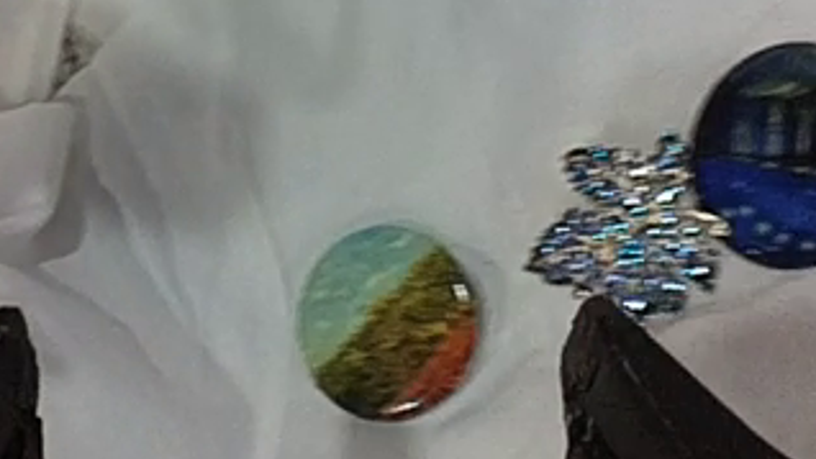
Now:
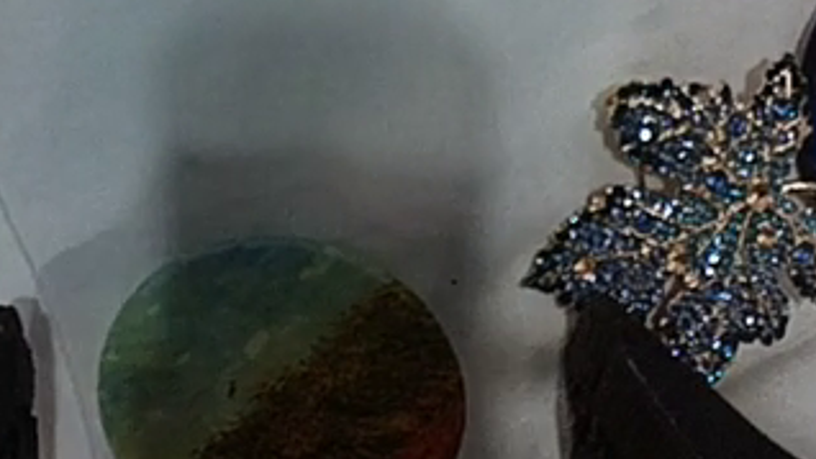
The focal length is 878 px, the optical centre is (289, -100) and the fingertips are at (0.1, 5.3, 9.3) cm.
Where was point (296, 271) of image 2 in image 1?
[393, 241]
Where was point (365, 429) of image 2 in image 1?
[422, 332]
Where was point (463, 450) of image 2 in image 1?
[475, 351]
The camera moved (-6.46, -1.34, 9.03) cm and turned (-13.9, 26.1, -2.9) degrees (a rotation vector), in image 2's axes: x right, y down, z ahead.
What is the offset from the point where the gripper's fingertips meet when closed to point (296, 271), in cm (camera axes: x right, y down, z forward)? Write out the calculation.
Match in image 1: (393, 241)
Lens distortion: significant, but it mostly cancels in the depth
With the camera's turn undone = (393, 241) rotated by (13.9, -26.1, 2.9) degrees = (-27, 16)
Parallax in x = -27 - 296 = -323 px
Pixels from centre = -27 - 289 = -316 px
Depth = (focal length * move right - pixels from centre * move ahead) / parallax = (878 * (-6.46) - (-316) * 9.03) / (-323) = (-5671.88 - (-2853.48)) / (-323) = -2818.4 / (-323) = 8.7 cm
Right of the camera ~ 0.1 cm
Down from the camera ~ 3.9 cm
Offset = (right, down, depth) - fingertips = (0.1, 3.9, 8.7) - (0.1, 5.3, 9.3) = (0.0, -1.4, -0.6) cm
Between the fingers? maybe
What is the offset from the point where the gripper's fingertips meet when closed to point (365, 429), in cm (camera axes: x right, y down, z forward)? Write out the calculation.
Match in image 1: (422, 332)
Lens distortion: significant, but it mostly cancels in the depth
With the camera's turn undone = (422, 332) rotated by (13.9, -26.1, 2.9) degrees = (0, 96)
Parallax in x = 0 - 365 = -365 px
Pixels from centre = 0 - 289 = -289 px
Depth = (focal length * move right - pixels from centre * move ahead) / parallax = (878 * (-6.46) - (-289) * 9.03) / (-365) = (-5671.88 - (-2609.67)) / (-365) = -3062.21 / (-365) = 8.4 cm
Right of the camera ~ 0.8 cm
Down from the camera ~ 5.8 cm
Offset = (right, down, depth) - fingertips = (0.8, 5.8, 8.4) - (0.1, 5.3, 9.3) = (0.7, 0.5, -0.9) cm
Between the fingers? yes
